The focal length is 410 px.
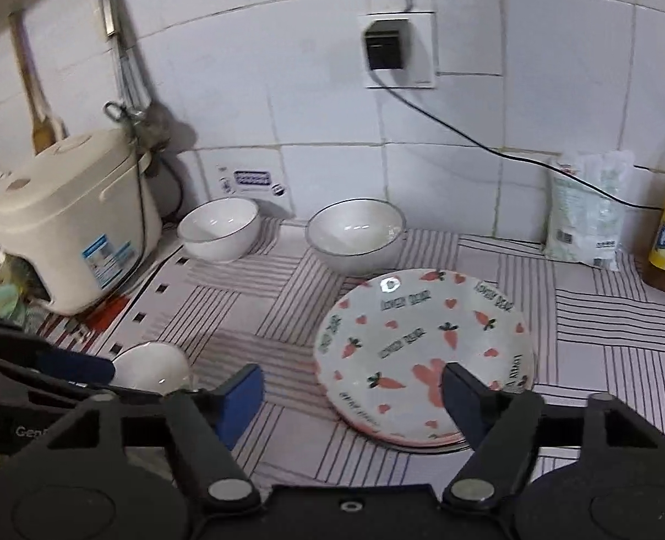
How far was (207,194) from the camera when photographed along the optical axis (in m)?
0.661

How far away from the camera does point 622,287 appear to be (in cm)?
41.6

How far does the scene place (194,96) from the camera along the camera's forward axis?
0.544 meters

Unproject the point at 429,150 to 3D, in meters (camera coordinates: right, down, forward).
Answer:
(0.120, -0.150, 0.489)

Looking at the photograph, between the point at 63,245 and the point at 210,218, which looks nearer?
the point at 63,245

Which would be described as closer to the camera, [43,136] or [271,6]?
[271,6]

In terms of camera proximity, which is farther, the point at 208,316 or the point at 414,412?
the point at 208,316

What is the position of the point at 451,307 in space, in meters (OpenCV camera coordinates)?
(0.121, 0.038, 0.407)

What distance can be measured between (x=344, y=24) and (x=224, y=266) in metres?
0.355

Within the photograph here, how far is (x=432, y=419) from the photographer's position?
31.6 cm

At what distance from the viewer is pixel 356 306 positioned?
0.413 m

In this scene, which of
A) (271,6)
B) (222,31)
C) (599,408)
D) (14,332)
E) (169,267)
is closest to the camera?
(599,408)

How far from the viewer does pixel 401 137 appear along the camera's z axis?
1.615ft

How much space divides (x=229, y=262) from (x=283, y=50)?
0.296m

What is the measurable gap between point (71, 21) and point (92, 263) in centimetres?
43.2

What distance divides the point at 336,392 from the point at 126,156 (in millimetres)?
448

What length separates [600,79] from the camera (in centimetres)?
35.0

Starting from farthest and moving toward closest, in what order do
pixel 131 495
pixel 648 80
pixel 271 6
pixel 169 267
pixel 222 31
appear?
pixel 169 267
pixel 222 31
pixel 271 6
pixel 648 80
pixel 131 495

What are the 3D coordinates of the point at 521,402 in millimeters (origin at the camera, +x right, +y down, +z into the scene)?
(44, 31, 86)

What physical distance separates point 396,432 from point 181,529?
0.290 m

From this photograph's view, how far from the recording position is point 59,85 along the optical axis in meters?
0.601

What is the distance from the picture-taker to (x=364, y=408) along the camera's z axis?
33.2 centimetres

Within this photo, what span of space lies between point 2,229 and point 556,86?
0.714 meters
